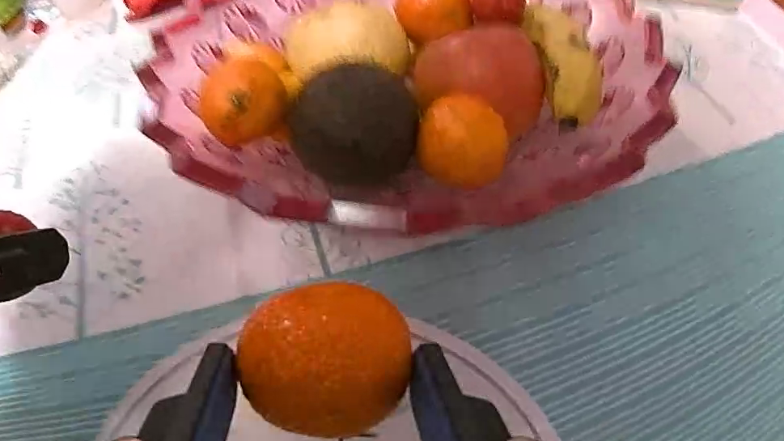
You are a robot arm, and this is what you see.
1. If the picture loses rows of pixels from its top, does the orange tangerine at <324, 357> outlast the dark avocado?
yes
2. Were the two exactly the same model, which would appear bigger in this gripper's view, the dark avocado or the orange tangerine at <324, 357>?
the orange tangerine
